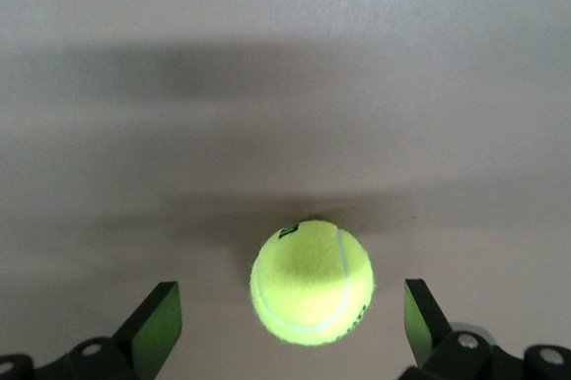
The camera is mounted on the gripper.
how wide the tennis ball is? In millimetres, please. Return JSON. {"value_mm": 61}
